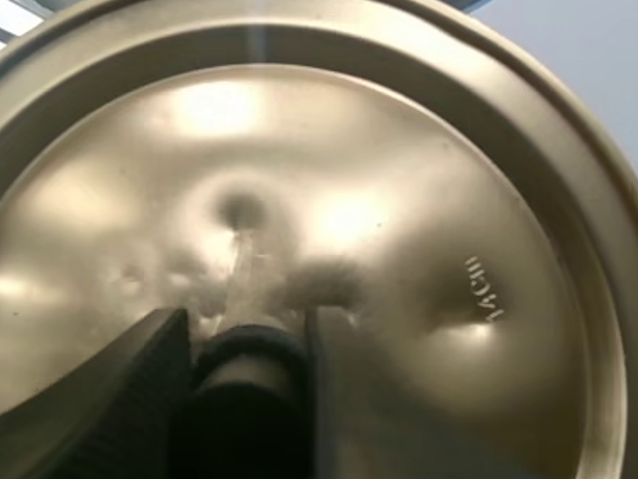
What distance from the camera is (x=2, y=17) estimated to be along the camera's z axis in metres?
2.125

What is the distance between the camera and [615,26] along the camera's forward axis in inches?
17.95

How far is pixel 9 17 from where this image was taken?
2151mm

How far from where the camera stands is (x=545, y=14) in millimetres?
464

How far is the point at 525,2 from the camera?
0.466 metres

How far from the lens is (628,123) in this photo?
1.490 ft

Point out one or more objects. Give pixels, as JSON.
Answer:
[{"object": "gold lid", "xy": [460, 277]}]
